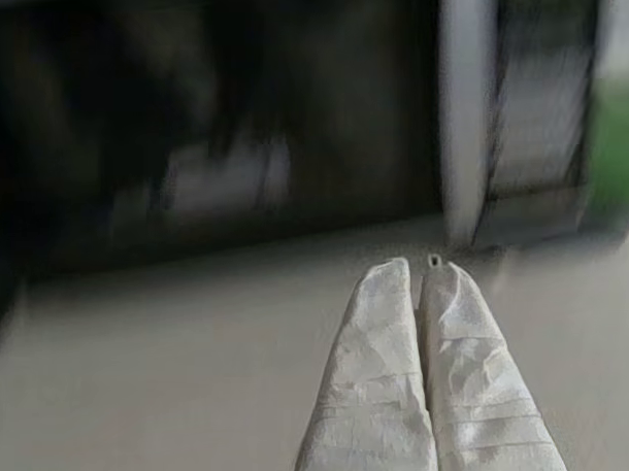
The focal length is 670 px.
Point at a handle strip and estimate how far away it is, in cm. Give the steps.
Pixel: (465, 91)
Endpoints: (439, 96), (492, 96)
Apparent span = 492 - 439 = 53 px
True span ≈ 3.9 cm
Depth = focal length * true span / apparent span = 670 * 3.9 / 53 = 49.3 cm
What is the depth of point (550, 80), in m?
0.506
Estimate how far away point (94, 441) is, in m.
0.469
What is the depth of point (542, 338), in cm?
51.0
